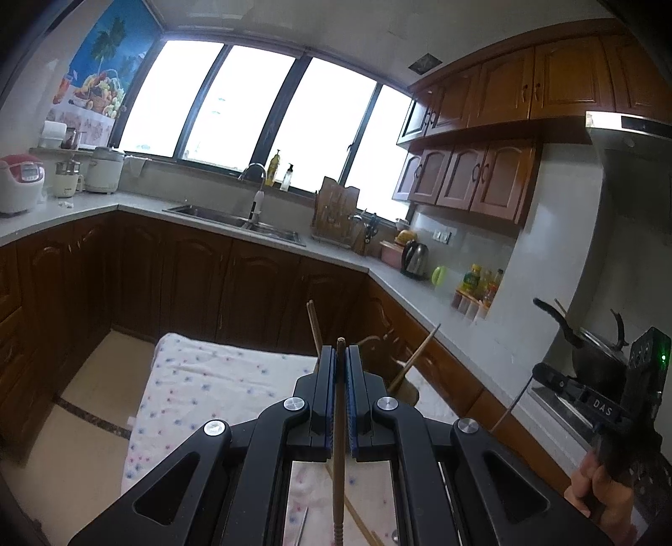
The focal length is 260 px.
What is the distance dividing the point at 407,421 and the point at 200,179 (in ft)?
5.965

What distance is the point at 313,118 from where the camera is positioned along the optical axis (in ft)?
5.252

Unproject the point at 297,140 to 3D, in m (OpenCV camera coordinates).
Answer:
(-0.287, -0.952, 1.630)

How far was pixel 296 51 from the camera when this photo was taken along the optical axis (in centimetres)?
137.1

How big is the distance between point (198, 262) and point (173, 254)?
0.135 metres

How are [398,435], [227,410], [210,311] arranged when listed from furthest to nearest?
[210,311]
[227,410]
[398,435]

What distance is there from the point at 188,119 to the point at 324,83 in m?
0.981

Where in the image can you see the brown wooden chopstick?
(338, 441)

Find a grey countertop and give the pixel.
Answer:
(378, 269)

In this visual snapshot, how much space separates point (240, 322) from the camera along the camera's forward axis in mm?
1238

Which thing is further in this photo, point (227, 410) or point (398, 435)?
point (227, 410)

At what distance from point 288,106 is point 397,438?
1949 millimetres

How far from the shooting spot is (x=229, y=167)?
1575 mm

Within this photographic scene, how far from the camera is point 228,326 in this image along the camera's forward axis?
123.7 cm

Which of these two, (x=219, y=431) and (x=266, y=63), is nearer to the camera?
(x=219, y=431)

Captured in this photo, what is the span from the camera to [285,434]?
0.067 metres

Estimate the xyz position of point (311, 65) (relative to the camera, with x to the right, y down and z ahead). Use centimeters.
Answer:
(-21.0, -153.8, 145.8)

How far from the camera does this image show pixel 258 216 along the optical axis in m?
1.545

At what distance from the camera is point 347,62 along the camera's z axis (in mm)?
1462
